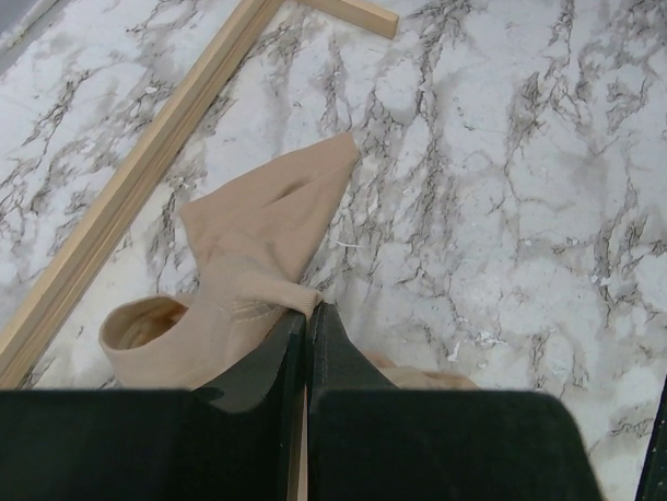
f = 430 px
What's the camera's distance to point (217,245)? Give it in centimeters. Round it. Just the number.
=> 38
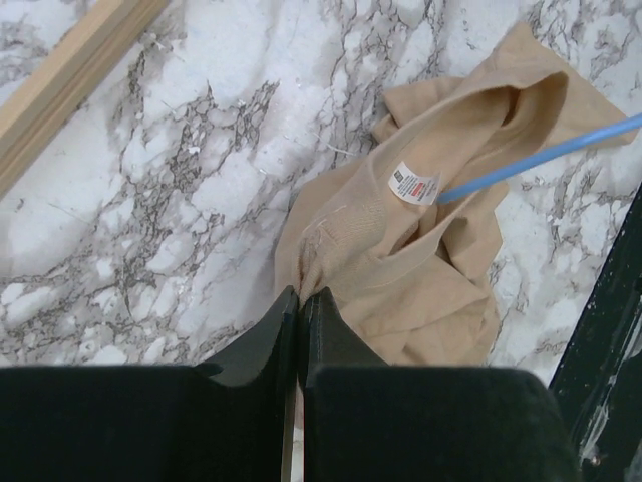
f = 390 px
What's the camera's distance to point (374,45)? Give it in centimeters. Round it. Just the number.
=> 36
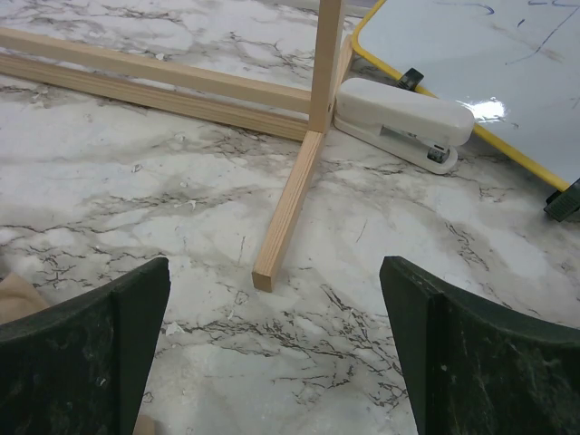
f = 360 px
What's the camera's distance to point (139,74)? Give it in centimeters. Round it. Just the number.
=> 29
